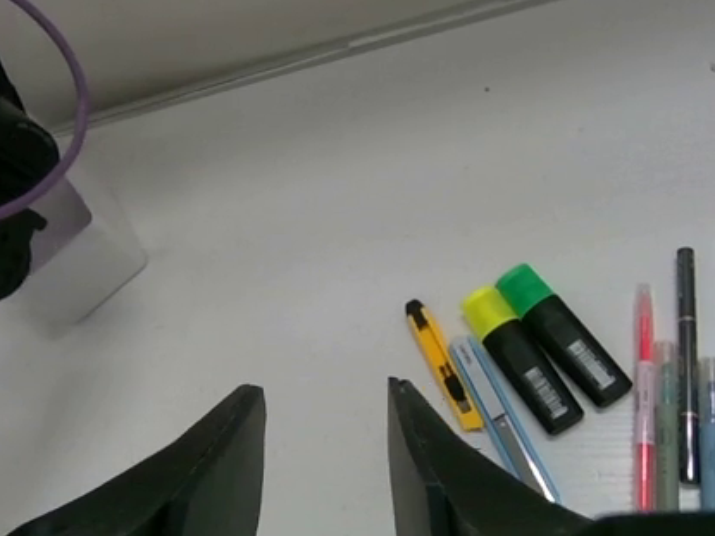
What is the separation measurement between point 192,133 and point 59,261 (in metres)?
0.204

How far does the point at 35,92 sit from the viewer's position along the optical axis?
85.9 centimetres

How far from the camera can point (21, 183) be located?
42.7 centimetres

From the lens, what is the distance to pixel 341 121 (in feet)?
2.003

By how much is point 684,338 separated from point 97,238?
17.70 inches

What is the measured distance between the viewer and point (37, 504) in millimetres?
520

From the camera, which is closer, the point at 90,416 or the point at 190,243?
the point at 90,416

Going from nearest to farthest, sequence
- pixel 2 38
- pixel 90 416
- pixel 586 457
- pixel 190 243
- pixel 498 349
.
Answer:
pixel 586 457, pixel 498 349, pixel 90 416, pixel 190 243, pixel 2 38

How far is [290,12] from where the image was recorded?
67.6cm

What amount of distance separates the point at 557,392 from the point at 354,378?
5.47 inches

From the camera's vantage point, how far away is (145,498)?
83 mm

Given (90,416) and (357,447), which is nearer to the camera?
(357,447)

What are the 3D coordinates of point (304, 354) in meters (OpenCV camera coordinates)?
(-0.039, 0.063, 0.492)

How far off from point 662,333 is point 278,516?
10.31 inches

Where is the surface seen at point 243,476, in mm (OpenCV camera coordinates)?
(-18, 34, 108)

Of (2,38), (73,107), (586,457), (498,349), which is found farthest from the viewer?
(73,107)

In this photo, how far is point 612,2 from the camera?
21.76 inches

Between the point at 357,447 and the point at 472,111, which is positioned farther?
the point at 472,111

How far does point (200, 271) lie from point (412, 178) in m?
0.197

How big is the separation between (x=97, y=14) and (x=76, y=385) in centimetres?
39.0

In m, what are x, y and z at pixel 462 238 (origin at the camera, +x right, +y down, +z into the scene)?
(0.075, -0.020, 0.488)

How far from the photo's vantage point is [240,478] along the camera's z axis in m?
0.104

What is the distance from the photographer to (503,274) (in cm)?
44.2
